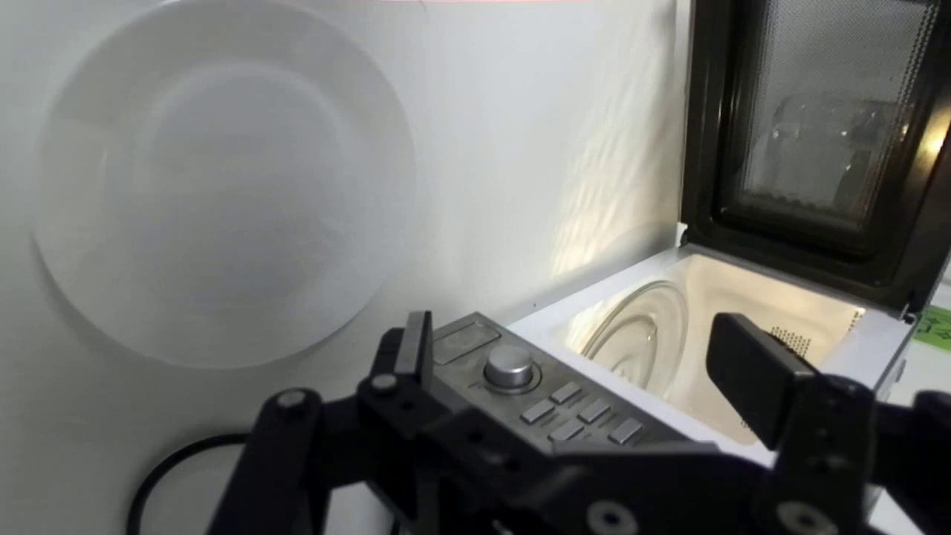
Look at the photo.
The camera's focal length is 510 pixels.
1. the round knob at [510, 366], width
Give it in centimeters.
Somewhere near 3.1 cm.
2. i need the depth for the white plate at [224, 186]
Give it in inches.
Approximately 10.3 in.
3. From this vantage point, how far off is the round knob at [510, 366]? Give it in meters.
0.331 m, roughly.
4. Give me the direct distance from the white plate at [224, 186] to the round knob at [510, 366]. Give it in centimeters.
About 19.8 cm apart.
